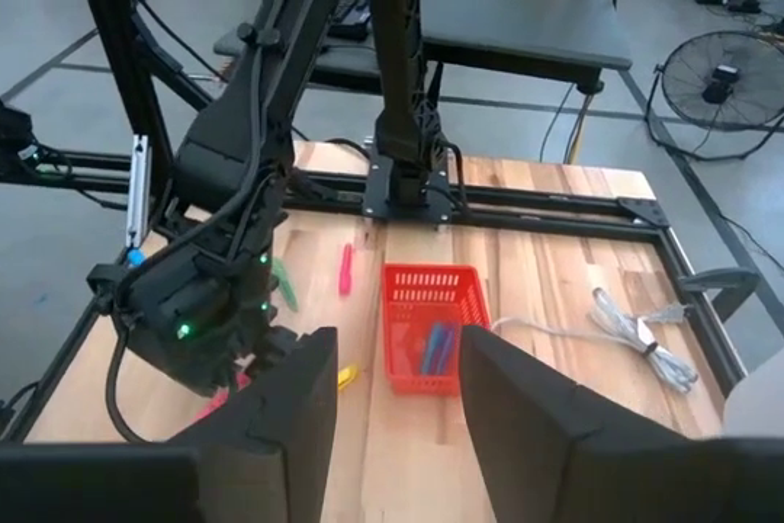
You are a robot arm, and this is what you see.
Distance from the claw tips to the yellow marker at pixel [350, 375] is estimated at 41.8 cm.
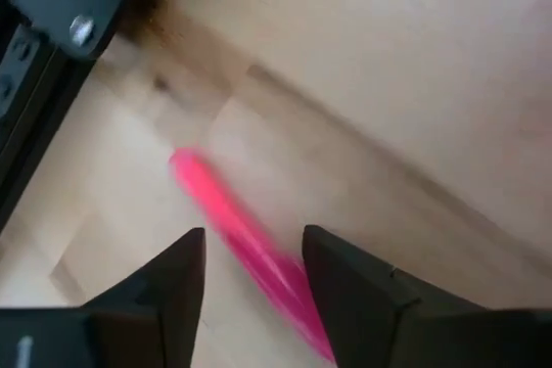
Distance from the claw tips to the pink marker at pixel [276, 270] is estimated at 1.0 cm.
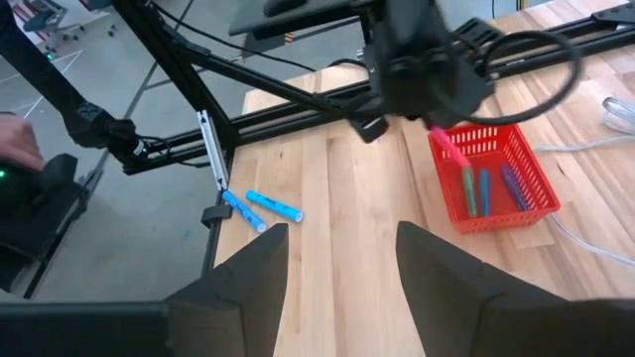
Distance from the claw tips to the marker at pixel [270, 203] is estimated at 43.8 cm.
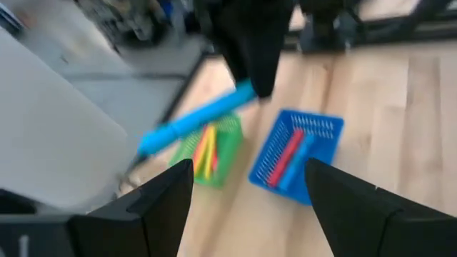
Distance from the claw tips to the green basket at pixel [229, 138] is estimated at 33.8 cm.
